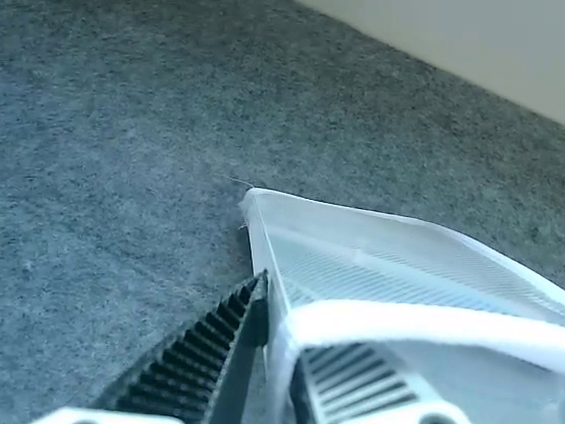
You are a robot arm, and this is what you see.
If I'm looking through this camera, how far away is the spot at pixel x=50, y=295?
0.268 metres
Of the spot at pixel x=157, y=262 and the spot at pixel x=112, y=73, which sits deeper in the scene?
The spot at pixel x=112, y=73
Do you think the spot at pixel x=127, y=220 or the spot at pixel x=406, y=92 is closer to the camera?
The spot at pixel x=127, y=220
What's the distance from my viewpoint to the spot at pixel x=78, y=262?
0.284 metres
How far does the spot at pixel x=157, y=262 sit from the spot at pixel x=50, y=295?
0.063 metres
I'd like the distance from the camera to the spot at pixel x=277, y=54.
0.450 metres
I need the actual distance from the spot at pixel x=406, y=92 to the spot at pixel x=78, y=262, not the on-screen one.
0.337 metres
